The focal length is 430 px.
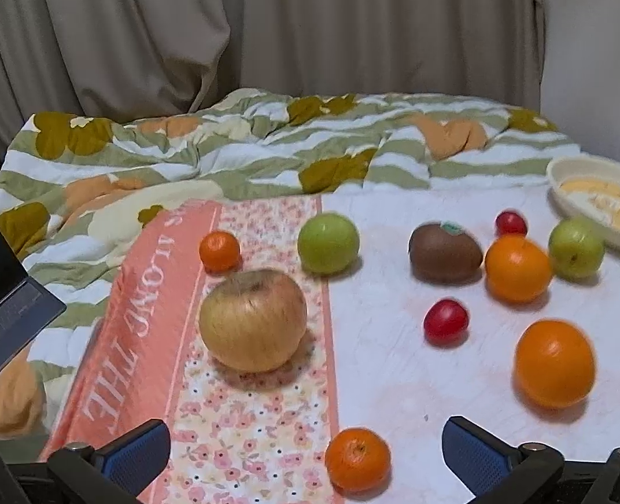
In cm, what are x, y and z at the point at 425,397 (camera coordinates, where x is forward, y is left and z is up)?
(25.8, -7.4, -9.1)

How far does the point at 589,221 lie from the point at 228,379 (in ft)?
1.201

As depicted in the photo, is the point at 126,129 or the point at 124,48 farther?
the point at 124,48

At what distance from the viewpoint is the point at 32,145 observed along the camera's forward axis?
0.987 meters

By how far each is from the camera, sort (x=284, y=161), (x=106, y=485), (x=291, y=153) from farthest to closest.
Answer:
(x=291, y=153)
(x=284, y=161)
(x=106, y=485)

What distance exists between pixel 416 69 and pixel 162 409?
151.6cm

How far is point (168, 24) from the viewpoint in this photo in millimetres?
1194

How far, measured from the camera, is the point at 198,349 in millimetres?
310

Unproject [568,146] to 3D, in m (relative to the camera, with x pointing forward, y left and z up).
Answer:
(0.969, -0.666, 0.302)

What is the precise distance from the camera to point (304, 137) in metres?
1.087

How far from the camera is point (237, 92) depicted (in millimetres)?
1395

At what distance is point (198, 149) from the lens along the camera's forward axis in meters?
1.033

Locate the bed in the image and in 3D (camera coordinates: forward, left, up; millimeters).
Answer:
[192,153], at (1024, 284, 248)

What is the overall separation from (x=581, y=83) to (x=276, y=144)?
970mm

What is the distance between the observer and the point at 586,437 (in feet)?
0.706

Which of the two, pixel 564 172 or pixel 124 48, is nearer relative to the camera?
pixel 564 172

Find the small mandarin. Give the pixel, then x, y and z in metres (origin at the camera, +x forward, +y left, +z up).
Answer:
(357, 458), at (0.204, -0.025, -0.105)

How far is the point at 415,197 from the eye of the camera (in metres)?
0.464

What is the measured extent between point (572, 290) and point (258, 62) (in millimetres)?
1352
